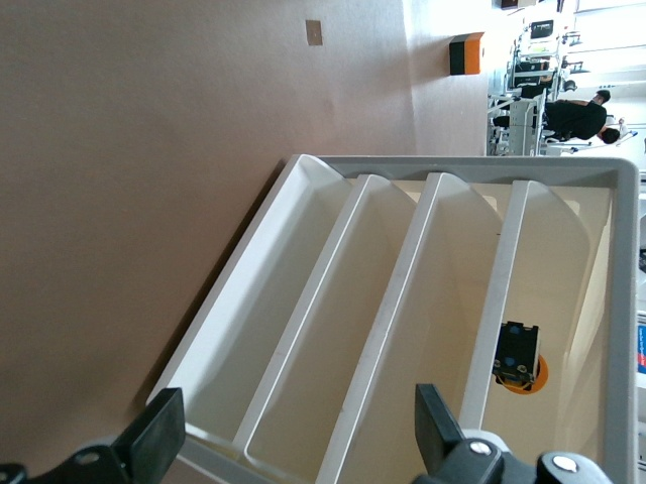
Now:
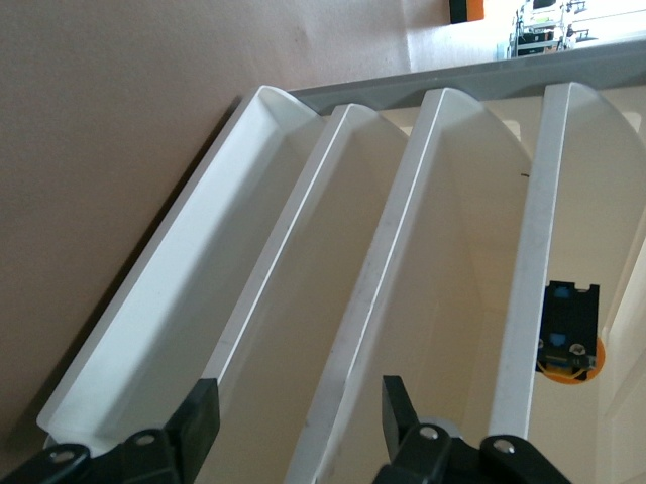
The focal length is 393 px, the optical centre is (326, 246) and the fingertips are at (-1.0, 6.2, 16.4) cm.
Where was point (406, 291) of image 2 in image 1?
[408, 322]
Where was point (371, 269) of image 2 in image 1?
[386, 308]
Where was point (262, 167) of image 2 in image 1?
[298, 216]
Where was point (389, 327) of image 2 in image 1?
[396, 348]
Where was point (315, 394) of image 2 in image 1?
[347, 392]
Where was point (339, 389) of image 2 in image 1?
[364, 389]
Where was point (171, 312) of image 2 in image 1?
[231, 328]
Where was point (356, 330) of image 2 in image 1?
[376, 349]
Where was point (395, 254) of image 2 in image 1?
[402, 296]
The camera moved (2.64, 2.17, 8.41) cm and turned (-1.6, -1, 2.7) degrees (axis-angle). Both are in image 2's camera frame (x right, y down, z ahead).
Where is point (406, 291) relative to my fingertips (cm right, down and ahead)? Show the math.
In image 1: (408, 322)
Lens distortion: small
With the camera's turn undone = (408, 322) rotated by (1.6, 1, -2.7) degrees = (418, 307)
Shift in y = 307 - 291 = 16 px
Pixels from centre = 307 - 246 = 61 px
Depth = (focal length * move down - pixels from centre * move ahead) / shift = (393 * 2.17 - 61 * 8.41) / 16 = (852.81 - 513.01) / 16 = 339.8 / 16 = 21.2 cm
Right of the camera = (x - centre x) * depth / focal length = (406 - 326) * 21.2 / 393 = 4.3 cm
Down from the camera = (y - centre y) * depth / focal length = (291 - 246) * 21.2 / 393 = 2.4 cm
From the fingertips = (right, down, depth) - fingertips = (4.3, 2.4, 21.2) - (-1.0, 6.2, 16.4) = (5.3, -3.8, 4.8) cm
Is that point where the fingertips would close? no
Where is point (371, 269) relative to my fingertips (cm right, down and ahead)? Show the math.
In image 1: (386, 308)
Lens distortion: small
With the camera's turn undone = (386, 308) rotated by (1.6, 1, -2.7) degrees = (395, 294)
Shift in y = 294 - 269 = 25 px
Pixels from centre = 294 - 246 = 48 px
Depth = (focal length * move down - pixels from centre * move ahead) / shift = (393 * 2.17 - 48 * 8.41) / 25 = (852.81 - 403.68) / 25 = 449.13 / 25 = 18.0 cm
Right of the camera = (x - centre x) * depth / focal length = (371 - 326) * 18.0 / 393 = 2.1 cm
Down from the camera = (y - centre y) * depth / focal length = (269 - 246) * 18.0 / 393 = 1.1 cm
From the fingertips = (right, down, depth) - fingertips = (2.1, 1.1, 18.0) - (-1.0, 6.2, 16.4) = (3.1, -5.1, 1.6) cm
Is that point where the fingertips would close? no
